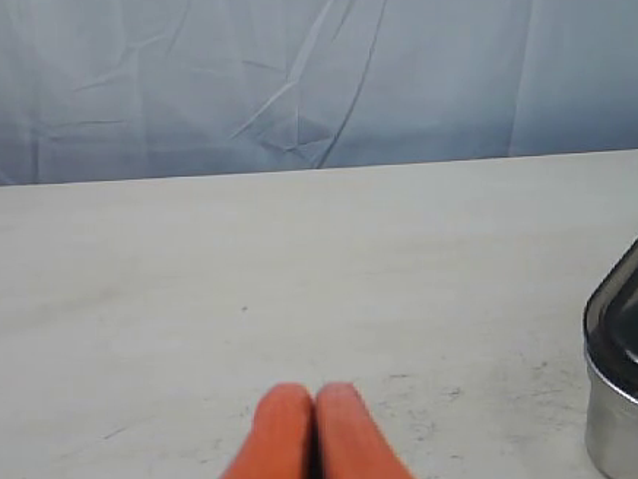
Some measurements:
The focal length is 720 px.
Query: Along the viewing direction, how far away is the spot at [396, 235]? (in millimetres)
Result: Approx. 594 millimetres.
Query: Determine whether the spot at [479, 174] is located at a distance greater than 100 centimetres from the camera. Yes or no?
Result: No.
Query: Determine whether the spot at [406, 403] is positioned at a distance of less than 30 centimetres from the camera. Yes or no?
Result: No.
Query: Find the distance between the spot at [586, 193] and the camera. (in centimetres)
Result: Approx. 67.7 centimetres.
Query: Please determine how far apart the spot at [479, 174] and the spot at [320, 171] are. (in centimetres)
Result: Approx. 15.6 centimetres.
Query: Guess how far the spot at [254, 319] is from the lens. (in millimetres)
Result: Approx. 482 millimetres.
